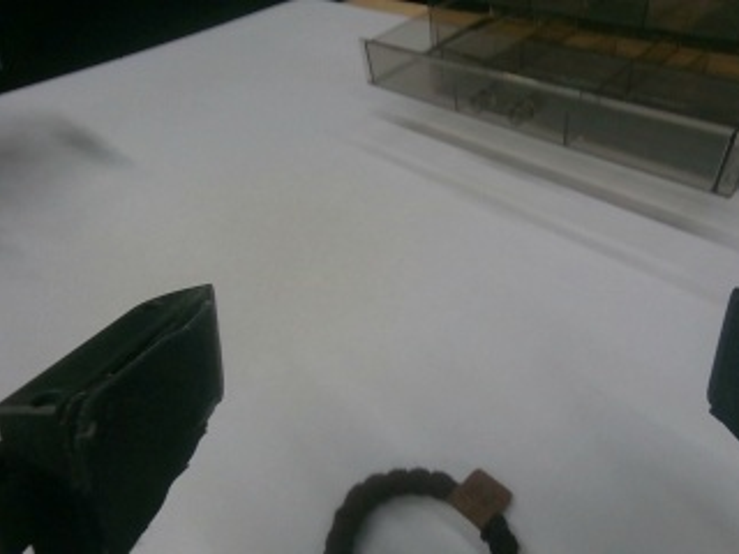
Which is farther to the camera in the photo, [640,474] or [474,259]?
[474,259]

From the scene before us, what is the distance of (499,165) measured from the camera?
0.30 meters

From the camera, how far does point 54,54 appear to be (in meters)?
0.54

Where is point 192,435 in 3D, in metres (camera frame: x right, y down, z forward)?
(-0.027, 0.024, 0.078)

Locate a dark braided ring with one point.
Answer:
(421, 511)

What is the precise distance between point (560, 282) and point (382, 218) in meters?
0.10

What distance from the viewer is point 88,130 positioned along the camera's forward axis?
0.42m

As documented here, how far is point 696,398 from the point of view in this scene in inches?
6.79

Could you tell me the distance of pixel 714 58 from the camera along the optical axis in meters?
0.23

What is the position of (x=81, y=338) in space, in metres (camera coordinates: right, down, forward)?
(-0.134, 0.029, 0.246)

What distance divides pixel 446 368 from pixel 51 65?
55.6 cm

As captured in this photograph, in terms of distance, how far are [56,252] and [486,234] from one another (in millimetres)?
243

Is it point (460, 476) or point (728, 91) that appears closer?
point (460, 476)

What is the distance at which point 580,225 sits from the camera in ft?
0.82

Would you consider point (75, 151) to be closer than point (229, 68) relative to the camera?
Yes

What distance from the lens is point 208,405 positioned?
0.08 meters

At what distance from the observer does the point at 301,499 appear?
0.17 m

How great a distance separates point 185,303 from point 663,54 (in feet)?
0.91
